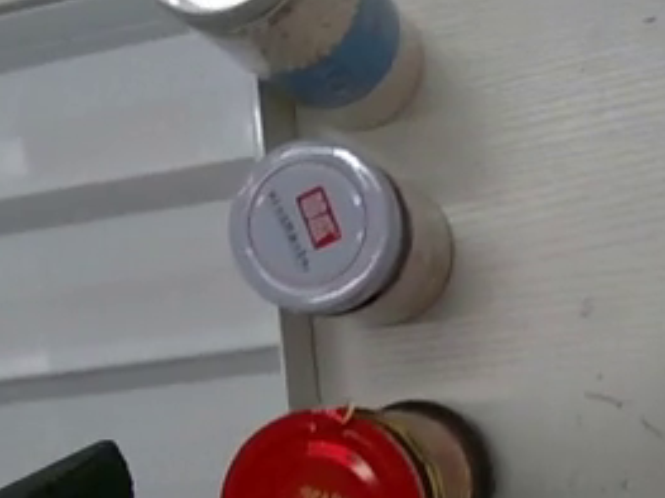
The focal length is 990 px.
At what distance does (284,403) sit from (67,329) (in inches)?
4.49

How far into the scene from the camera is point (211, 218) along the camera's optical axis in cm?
46.8

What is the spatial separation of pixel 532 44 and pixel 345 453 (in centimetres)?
21.9

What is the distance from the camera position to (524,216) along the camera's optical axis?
42.4 centimetres

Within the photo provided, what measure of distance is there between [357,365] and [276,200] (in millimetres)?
111

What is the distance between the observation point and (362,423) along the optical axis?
0.985 ft

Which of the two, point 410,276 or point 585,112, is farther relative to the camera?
point 585,112

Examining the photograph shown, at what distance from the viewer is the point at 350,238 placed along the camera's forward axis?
349 millimetres

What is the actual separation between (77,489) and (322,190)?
230 millimetres

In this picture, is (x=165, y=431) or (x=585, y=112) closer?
(x=585, y=112)

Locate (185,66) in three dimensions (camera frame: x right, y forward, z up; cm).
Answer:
(-6.6, 48.0, 8.3)

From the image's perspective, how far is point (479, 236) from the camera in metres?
0.430

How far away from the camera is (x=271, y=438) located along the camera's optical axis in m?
0.305

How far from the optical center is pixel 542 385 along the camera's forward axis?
413mm

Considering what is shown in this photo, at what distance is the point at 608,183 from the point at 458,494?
0.497ft

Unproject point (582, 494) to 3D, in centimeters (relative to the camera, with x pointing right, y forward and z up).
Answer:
(10.5, 40.1, -10.3)

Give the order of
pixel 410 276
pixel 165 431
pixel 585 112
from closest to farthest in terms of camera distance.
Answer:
pixel 410 276
pixel 585 112
pixel 165 431

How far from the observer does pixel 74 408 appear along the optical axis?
0.480m

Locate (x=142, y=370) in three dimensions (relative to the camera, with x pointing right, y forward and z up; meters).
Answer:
(-0.086, 0.470, -0.057)

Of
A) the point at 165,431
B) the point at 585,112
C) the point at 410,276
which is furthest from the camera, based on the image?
the point at 165,431

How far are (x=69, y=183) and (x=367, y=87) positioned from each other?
0.165 m

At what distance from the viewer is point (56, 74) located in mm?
501
